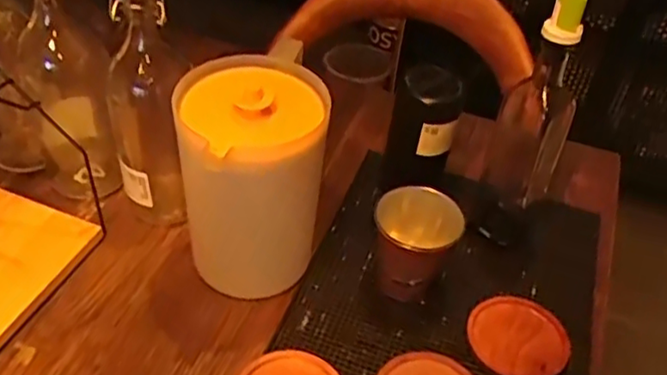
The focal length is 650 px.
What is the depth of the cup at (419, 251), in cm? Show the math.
Edges: (418, 185), (418, 300)
Actual size ≈ 12.0 cm
Size in the image = 300 − 185 = 115 px
Depth = focal length × actual size / size in the image = 650 × 12.0 / 115 = 67.8 cm
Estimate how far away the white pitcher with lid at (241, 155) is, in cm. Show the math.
Edges: (241, 54), (274, 296)
Actual size ≈ 24.2 cm
Size in the image = √((274 − 241)² + (296 − 54)²) = 244 px
Depth = focal length × actual size / size in the image = 650 × 24.2 / 244 = 64.5 cm
